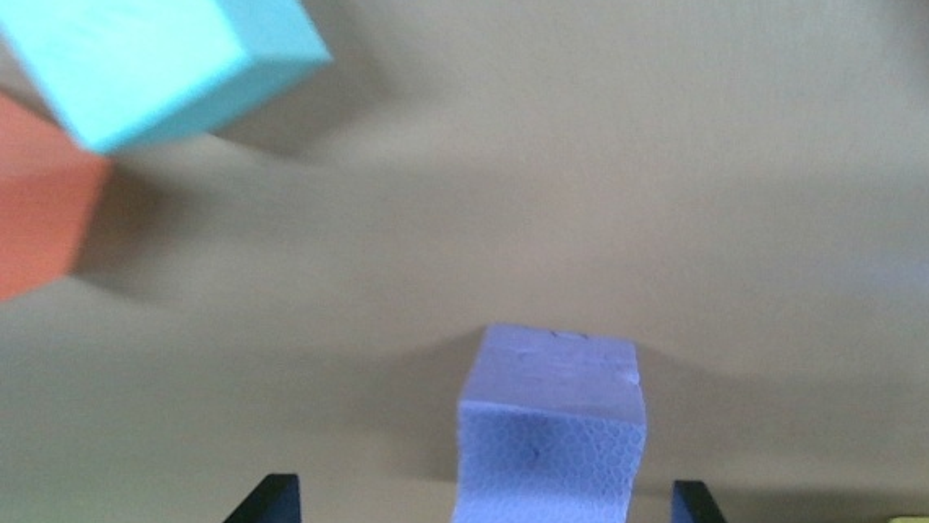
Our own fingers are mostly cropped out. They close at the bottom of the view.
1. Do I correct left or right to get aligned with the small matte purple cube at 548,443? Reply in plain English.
To center on the small matte purple cube at 548,443, the arm must translate right.
